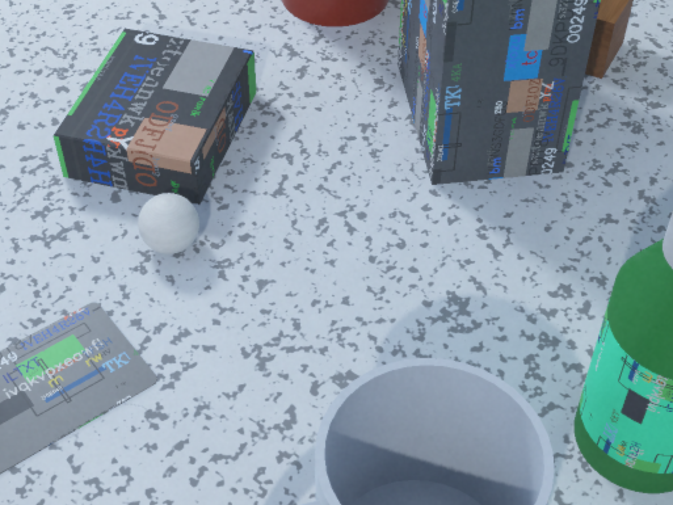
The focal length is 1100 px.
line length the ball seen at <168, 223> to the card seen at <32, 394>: 9 cm.
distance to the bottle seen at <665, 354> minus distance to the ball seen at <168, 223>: -12 cm.
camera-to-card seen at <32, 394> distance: 45 cm.
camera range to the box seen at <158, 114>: 52 cm.
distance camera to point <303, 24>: 62 cm.
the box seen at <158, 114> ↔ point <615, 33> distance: 24 cm.
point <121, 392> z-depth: 45 cm.
